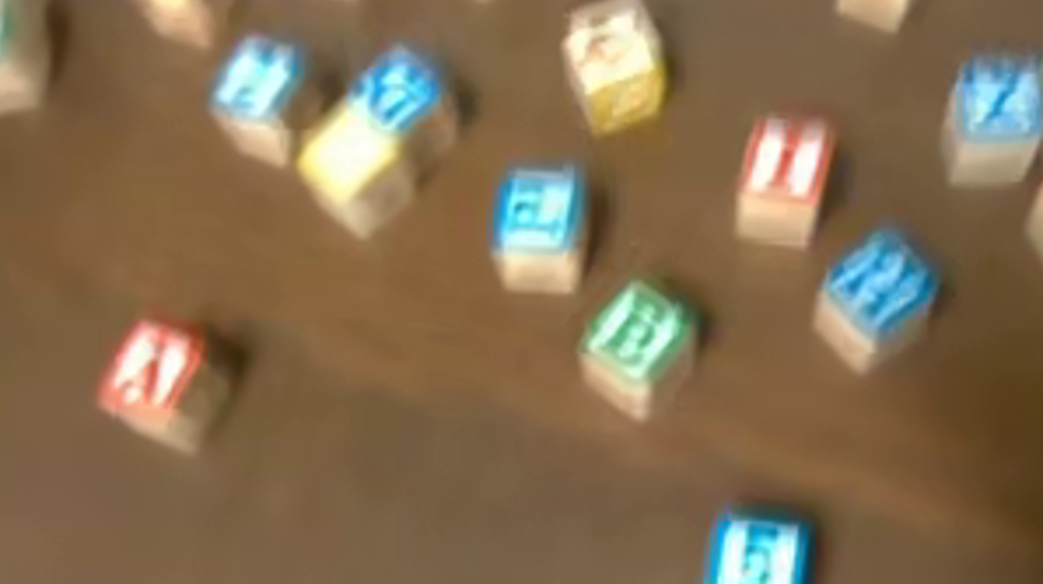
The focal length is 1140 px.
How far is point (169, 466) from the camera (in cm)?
42.7
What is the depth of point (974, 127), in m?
0.426
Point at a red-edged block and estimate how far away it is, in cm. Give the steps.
Pixel: (789, 155)
Edge pixels: (769, 240), (797, 121)
Span in the image = √((797 − 769)² + (240 − 121)²) = 122 px
Actual span ≈ 4.6 cm
Depth = focal length × actual span / span in the image = 1140 × 4.6 / 122 = 43.0 cm
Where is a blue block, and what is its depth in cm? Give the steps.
Pixel: (880, 285)
Edge pixels: (849, 252), (913, 316)
Span in the image = √((913 − 849)² + (316 − 252)²) = 91 px
Actual span ≈ 3.3 cm
Depth = focal length × actual span / span in the image = 1140 × 3.3 / 91 = 41.3 cm
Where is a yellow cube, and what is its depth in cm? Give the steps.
Pixel: (617, 71)
Edge pixels: (595, 4), (634, 120)
Span in the image = √((634 − 595)² + (120 − 4)²) = 122 px
Actual span ≈ 4.8 cm
Depth = focal length × actual span / span in the image = 1140 × 4.8 / 122 = 44.9 cm
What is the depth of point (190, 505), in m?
0.421
